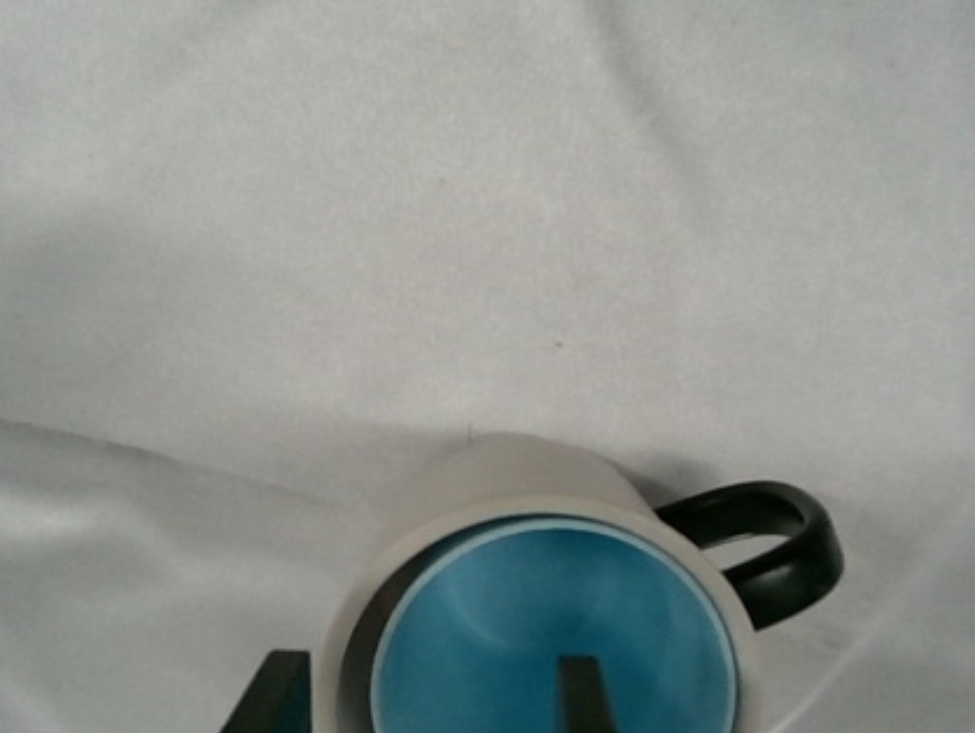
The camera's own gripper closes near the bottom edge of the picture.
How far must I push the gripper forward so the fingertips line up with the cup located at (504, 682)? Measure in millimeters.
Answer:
80 millimeters.
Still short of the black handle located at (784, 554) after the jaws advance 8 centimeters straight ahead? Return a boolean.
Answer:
False
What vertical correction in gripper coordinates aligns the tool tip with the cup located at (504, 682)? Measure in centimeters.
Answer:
Down 2.5 centimeters.
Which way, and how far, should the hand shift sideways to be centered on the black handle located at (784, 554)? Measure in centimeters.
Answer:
Right 7.6 centimeters.
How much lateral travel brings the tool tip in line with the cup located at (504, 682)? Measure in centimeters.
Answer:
Right 1.5 centimeters.
